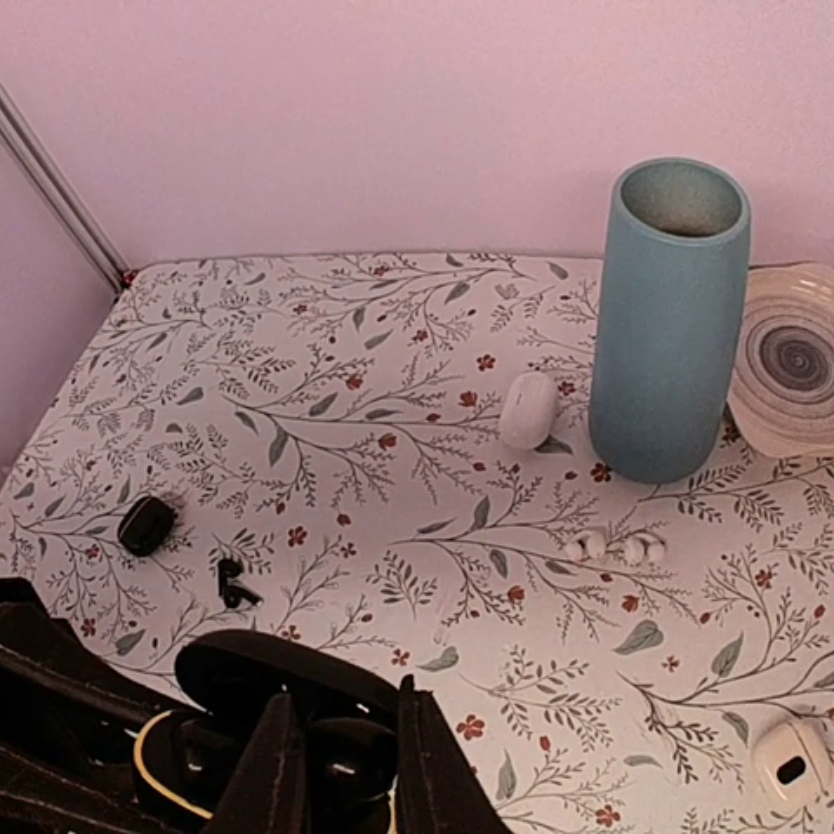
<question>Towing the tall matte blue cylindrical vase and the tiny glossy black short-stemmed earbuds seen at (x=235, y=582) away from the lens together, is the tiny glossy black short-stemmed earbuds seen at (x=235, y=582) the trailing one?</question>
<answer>no</answer>
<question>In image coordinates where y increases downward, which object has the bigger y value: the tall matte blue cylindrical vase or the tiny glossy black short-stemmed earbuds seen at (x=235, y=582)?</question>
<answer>the tiny glossy black short-stemmed earbuds</answer>
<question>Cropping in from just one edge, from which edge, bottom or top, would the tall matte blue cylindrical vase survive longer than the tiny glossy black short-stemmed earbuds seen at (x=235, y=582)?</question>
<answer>bottom</answer>
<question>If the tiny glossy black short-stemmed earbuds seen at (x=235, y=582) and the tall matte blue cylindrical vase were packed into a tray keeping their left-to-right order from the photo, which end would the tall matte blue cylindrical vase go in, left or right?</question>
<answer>right</answer>
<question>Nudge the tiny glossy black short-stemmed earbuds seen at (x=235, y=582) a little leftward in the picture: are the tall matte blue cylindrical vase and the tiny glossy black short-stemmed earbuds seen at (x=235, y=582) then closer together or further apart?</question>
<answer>further apart</answer>
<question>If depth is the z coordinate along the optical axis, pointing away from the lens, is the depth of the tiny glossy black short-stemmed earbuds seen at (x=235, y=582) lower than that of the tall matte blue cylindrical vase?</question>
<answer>no</answer>
